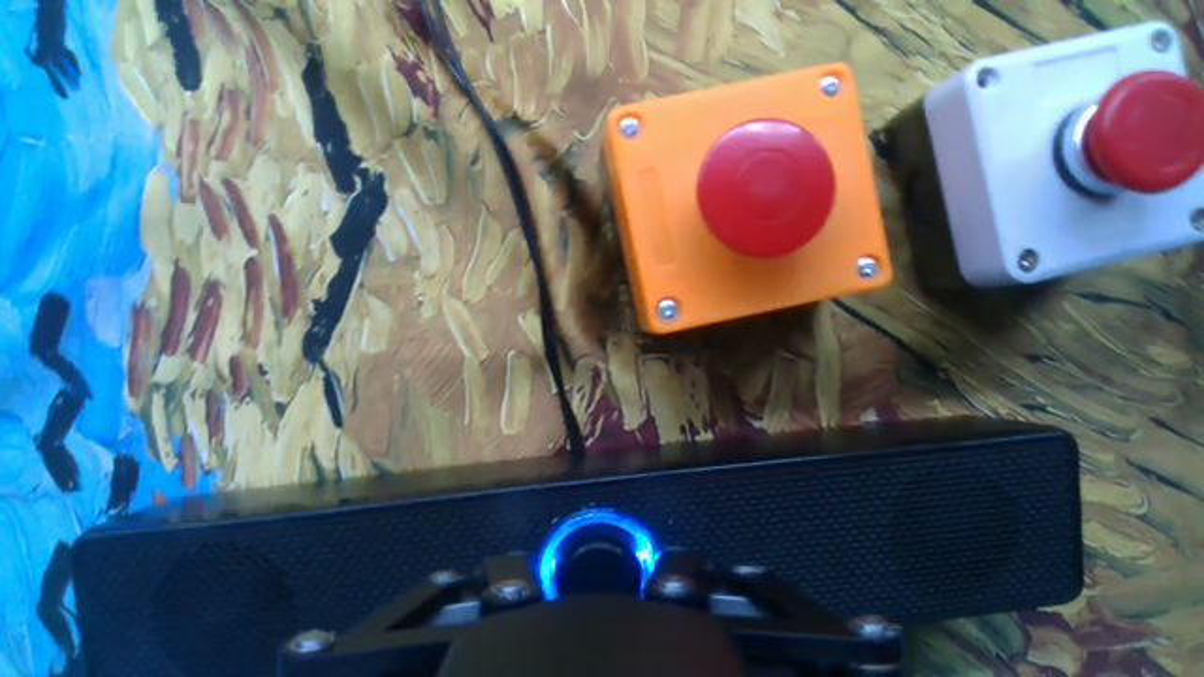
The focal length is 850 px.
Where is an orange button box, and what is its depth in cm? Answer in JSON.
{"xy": [749, 194], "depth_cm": 23.5}
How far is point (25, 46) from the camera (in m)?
0.30
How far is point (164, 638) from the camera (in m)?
0.26
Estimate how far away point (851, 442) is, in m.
0.28
